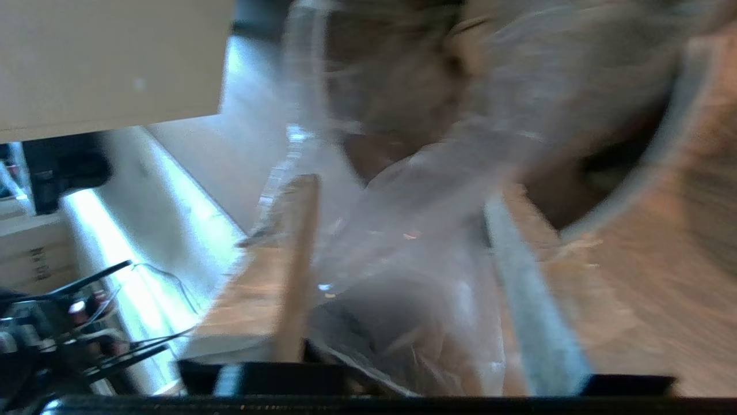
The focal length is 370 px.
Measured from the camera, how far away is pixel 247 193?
0.89 metres

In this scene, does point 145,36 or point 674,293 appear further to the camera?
point 145,36

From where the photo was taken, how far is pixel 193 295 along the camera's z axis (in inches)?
47.13

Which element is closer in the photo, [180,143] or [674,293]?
[674,293]

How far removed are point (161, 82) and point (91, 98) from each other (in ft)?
0.31

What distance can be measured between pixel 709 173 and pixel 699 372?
22.9 centimetres

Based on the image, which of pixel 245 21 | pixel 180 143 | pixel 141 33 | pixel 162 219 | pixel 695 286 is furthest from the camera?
pixel 162 219

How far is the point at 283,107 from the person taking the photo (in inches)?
29.16

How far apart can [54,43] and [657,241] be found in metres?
0.73

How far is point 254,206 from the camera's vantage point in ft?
2.90

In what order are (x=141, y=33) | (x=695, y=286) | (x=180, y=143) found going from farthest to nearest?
1. (x=180, y=143)
2. (x=141, y=33)
3. (x=695, y=286)

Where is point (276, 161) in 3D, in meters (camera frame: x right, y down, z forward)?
(-0.199, -0.102, 0.792)

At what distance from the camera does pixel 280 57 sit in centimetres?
70.6

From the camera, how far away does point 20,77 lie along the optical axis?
0.43m

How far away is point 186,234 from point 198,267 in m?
0.11

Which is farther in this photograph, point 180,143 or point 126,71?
point 180,143

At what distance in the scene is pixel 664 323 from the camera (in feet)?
1.40

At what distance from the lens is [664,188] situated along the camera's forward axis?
1.301 feet

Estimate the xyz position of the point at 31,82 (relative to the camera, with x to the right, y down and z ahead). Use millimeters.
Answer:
(-402, -151, 437)

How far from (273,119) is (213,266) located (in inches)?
20.75

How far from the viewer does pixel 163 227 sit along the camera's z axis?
1.22m

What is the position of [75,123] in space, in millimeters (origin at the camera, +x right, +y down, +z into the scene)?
(-400, -116, 500)

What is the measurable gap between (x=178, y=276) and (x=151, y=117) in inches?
32.40
